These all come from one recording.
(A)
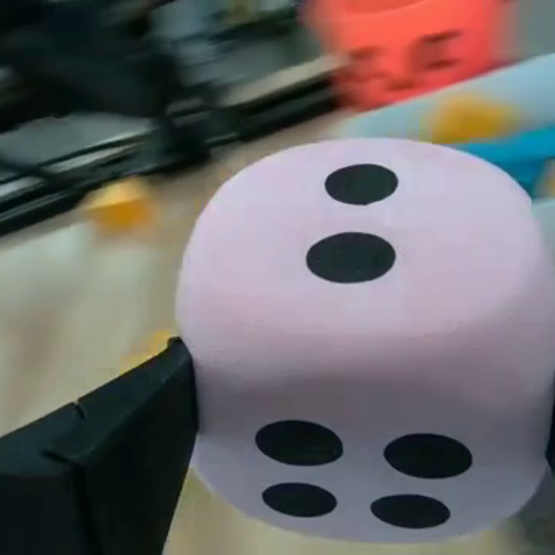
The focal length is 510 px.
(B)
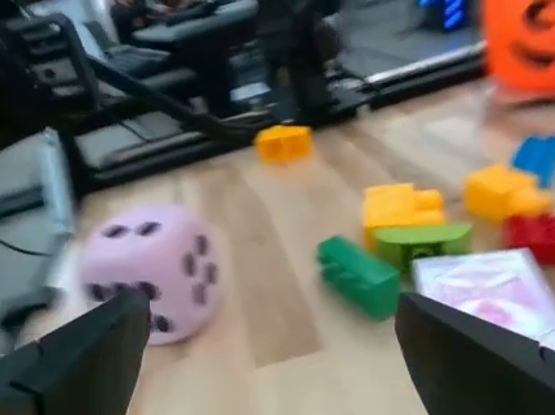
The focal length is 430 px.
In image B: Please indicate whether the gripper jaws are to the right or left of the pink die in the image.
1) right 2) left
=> 1
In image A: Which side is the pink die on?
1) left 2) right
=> 2
